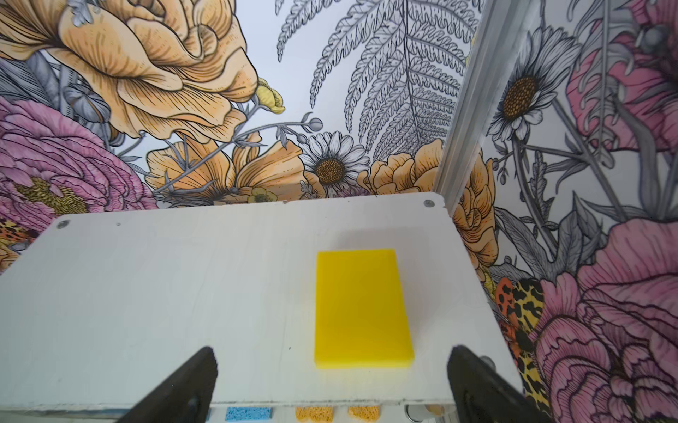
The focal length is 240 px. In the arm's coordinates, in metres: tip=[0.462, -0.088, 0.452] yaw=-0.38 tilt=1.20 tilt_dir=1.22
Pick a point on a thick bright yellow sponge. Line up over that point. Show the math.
Thick bright yellow sponge: at (361, 307)
Spot straight below the gripper: (340, 400)
Gap right in the picture ≈ 0.020 m
Gap up in the picture ≈ 0.051 m
Picture right, in the arm's axes = (cos(yaw), sin(yaw)) = (cos(-0.38), sin(-0.38)) = (0.929, -0.371)
Picture up, in the arm's axes = (-sin(yaw), cos(yaw)) = (0.371, 0.929)
Move = gap right × picture right + gap up × picture up = 0.020 × (0.929, -0.371) + 0.051 × (0.371, 0.929) = (0.038, 0.040) m
Goal = tip + move = (0.462, -0.088) + (0.038, 0.040) = (0.500, -0.048) m
Distance to move = √(0.038² + 0.040²) = 0.055 m
Lined up before moving (within 0.02 m)? 0.055 ≥ 0.02, so no
